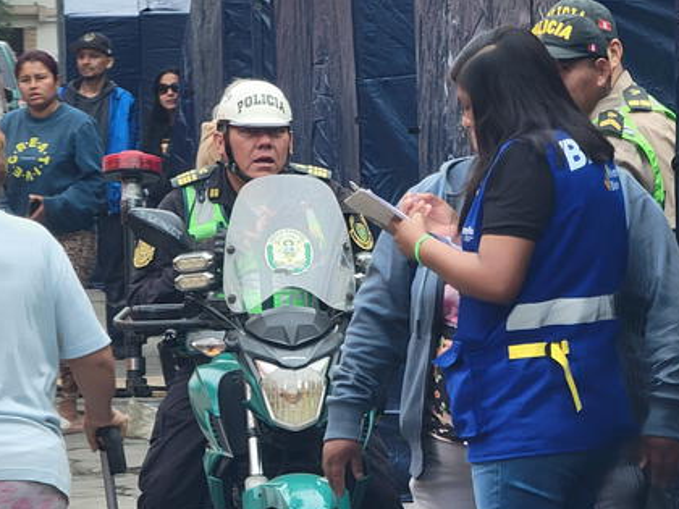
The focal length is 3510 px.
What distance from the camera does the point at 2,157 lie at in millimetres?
7291

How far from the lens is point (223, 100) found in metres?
10.7

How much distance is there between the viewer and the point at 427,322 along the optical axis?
7.31 metres

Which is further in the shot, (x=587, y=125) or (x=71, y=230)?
(x=71, y=230)

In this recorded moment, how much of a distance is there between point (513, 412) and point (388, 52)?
11.1 m

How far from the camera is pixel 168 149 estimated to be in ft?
82.7

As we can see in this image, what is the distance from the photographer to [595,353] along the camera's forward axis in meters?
6.67

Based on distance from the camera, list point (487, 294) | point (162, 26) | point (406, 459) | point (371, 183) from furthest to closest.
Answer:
point (162, 26) → point (371, 183) → point (406, 459) → point (487, 294)

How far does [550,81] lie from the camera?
22.6 ft

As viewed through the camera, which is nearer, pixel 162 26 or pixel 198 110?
pixel 198 110

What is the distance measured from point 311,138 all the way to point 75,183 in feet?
14.6

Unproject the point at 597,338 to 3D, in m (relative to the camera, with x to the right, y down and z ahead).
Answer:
(0.49, 0.16, 6.69)

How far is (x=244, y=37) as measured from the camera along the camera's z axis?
2606cm

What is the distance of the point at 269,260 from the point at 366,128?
790 centimetres

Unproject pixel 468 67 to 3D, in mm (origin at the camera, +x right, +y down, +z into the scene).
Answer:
(253, -369, 6899)

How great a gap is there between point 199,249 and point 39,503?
309cm

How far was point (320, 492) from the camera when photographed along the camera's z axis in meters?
8.94

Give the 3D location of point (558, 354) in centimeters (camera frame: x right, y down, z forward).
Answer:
(41, 19, 662)

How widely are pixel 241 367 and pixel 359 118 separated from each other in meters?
8.17

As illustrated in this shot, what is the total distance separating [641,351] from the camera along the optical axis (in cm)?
704

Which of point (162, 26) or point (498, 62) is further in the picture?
point (162, 26)

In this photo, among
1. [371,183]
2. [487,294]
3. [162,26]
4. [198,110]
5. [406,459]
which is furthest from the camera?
[162,26]

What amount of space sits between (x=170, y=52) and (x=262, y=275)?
28.6 metres
